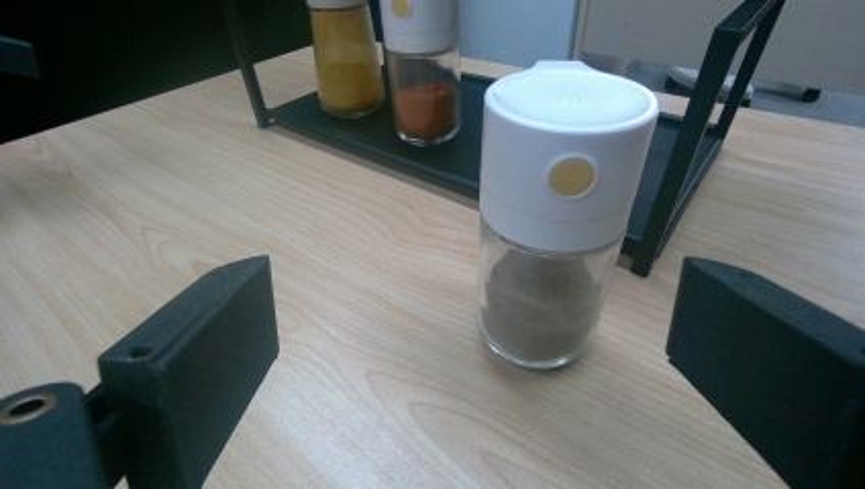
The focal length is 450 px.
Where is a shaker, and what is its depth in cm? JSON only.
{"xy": [560, 214], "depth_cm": 15.6}
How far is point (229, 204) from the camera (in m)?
0.356
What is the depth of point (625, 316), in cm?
25.1
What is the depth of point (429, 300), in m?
0.268
